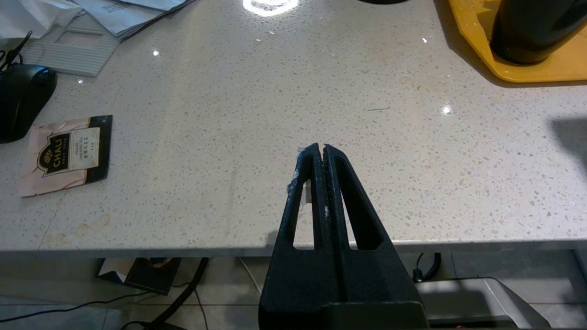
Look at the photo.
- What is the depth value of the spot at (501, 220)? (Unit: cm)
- 27.1 centimeters.
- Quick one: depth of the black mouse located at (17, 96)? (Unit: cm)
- 36.6 centimeters.
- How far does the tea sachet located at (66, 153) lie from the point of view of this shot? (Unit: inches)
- 13.6 inches.
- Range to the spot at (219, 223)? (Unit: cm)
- 29.1 centimeters.
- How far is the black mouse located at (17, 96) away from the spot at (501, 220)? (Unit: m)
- 0.549 meters.
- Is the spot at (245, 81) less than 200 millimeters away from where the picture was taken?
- No.
